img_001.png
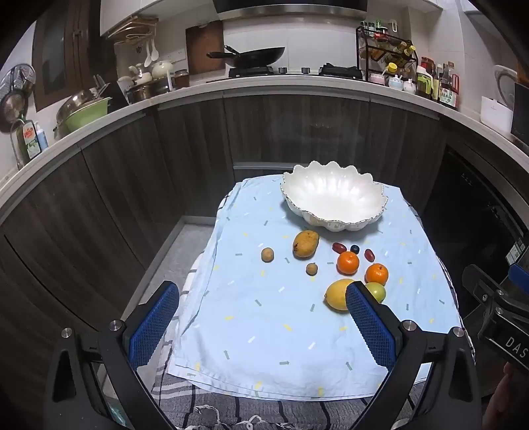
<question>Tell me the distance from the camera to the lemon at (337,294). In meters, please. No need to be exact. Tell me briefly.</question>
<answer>I'd estimate 0.30 m.</answer>
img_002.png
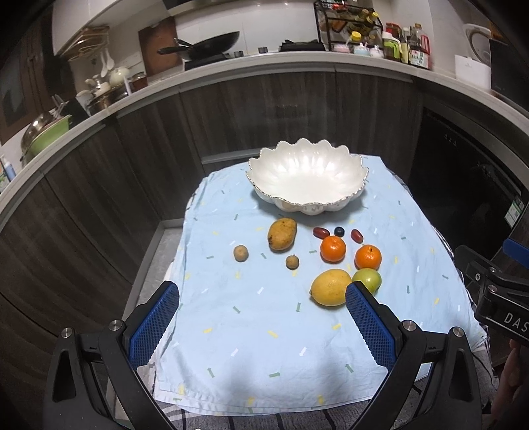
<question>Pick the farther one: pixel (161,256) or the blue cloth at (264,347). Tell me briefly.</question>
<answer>It's pixel (161,256).</answer>
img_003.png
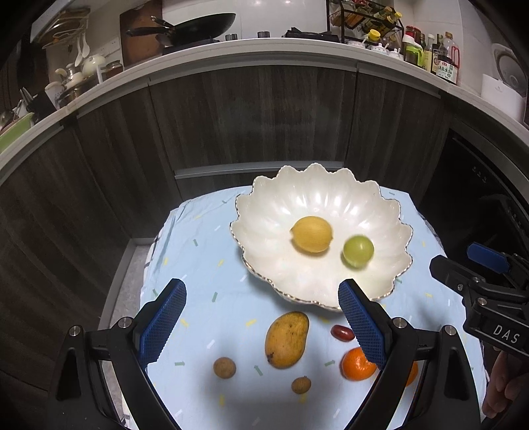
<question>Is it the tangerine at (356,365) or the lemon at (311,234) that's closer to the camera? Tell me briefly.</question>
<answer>Looks like the tangerine.</answer>
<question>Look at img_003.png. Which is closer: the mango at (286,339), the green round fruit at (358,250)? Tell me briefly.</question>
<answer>The mango, it seems.</answer>
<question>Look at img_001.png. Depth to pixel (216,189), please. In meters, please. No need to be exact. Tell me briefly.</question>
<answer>Looks like 1.03 m.</answer>
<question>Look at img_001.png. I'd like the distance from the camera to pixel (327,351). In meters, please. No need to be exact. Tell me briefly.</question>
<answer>Depth: 0.26 m.</answer>
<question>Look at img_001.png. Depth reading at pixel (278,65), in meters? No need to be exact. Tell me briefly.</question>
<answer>Around 0.99 m.</answer>
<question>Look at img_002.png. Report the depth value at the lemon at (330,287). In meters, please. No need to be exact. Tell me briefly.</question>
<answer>Estimated at 0.26 m.</answer>
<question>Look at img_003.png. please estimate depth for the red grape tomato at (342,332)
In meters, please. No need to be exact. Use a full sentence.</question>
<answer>The camera is 0.22 m from the red grape tomato at (342,332).</answer>
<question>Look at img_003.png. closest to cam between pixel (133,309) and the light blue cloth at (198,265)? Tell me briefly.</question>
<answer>The light blue cloth at (198,265).</answer>
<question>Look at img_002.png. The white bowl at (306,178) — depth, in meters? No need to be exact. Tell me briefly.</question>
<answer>0.53 m.</answer>
